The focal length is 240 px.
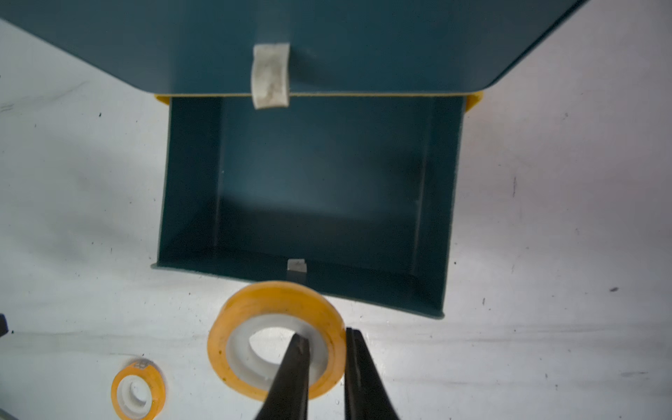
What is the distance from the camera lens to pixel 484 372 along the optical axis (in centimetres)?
18.4

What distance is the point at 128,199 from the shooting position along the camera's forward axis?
0.756 ft

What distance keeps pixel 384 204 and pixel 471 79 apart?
10.5cm

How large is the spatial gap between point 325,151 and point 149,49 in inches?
4.97

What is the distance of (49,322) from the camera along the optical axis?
244 mm

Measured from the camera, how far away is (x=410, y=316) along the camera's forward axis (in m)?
0.192

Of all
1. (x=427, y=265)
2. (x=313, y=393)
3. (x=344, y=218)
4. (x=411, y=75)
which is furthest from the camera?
(x=344, y=218)

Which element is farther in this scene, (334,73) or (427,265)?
(427,265)

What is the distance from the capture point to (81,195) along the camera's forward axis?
23.8 centimetres

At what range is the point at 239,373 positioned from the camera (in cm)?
9.3

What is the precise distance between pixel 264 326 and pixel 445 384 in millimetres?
180

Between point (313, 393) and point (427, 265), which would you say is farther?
point (427, 265)

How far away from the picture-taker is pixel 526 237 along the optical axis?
179 mm

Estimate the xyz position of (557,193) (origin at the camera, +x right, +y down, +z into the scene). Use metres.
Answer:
(0.173, -0.012, 0.176)

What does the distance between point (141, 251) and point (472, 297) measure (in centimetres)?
29.8

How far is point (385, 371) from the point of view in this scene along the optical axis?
194 millimetres

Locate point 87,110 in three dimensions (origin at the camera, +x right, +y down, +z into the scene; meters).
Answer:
(-0.244, -0.095, 0.238)
